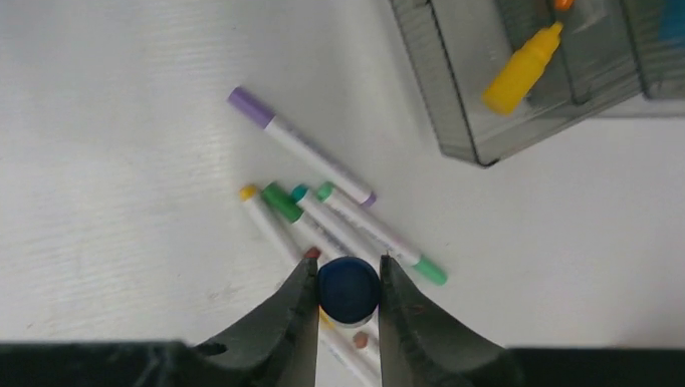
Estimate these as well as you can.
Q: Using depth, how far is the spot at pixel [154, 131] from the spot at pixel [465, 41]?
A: ~8.9 inches
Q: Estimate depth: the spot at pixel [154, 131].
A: ~11.4 inches
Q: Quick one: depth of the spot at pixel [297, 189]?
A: ~12.1 inches
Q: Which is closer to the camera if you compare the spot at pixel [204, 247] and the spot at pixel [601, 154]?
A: the spot at pixel [204, 247]
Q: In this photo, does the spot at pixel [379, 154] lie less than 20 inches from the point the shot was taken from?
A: yep
